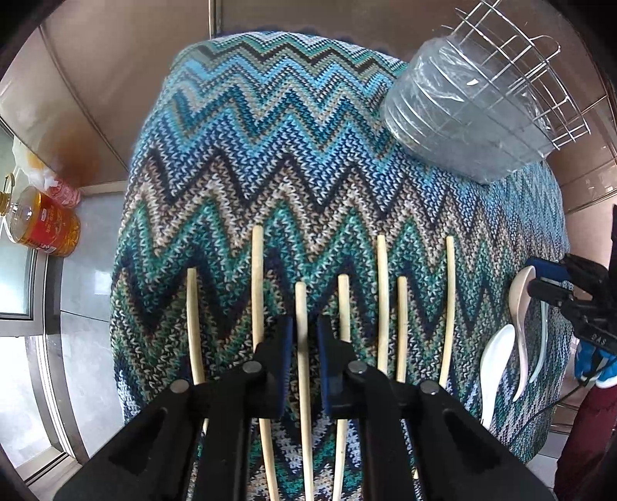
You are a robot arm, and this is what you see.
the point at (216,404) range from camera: 6 cm
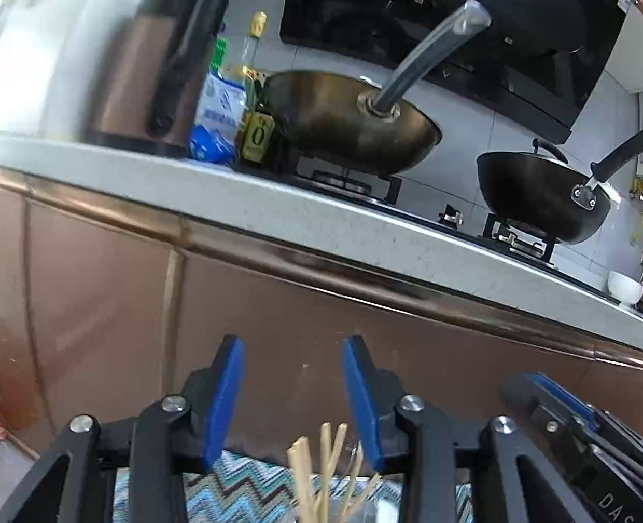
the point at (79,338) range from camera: 33 cm
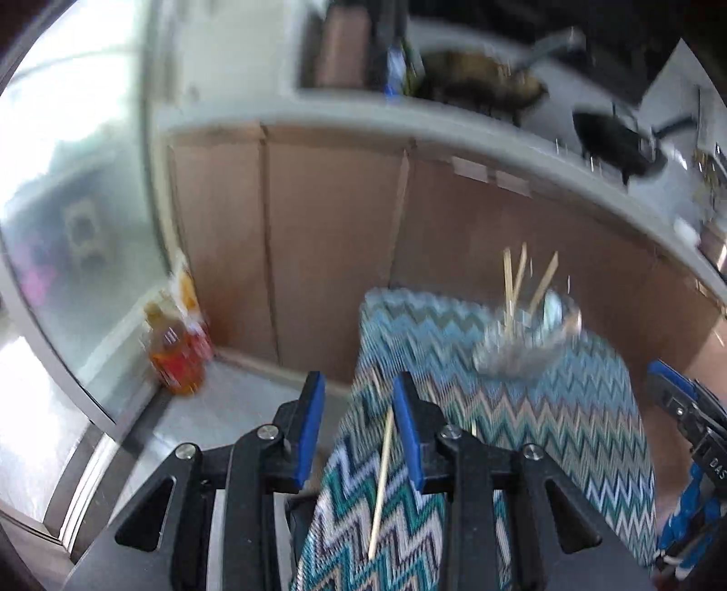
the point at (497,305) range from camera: 52 cm
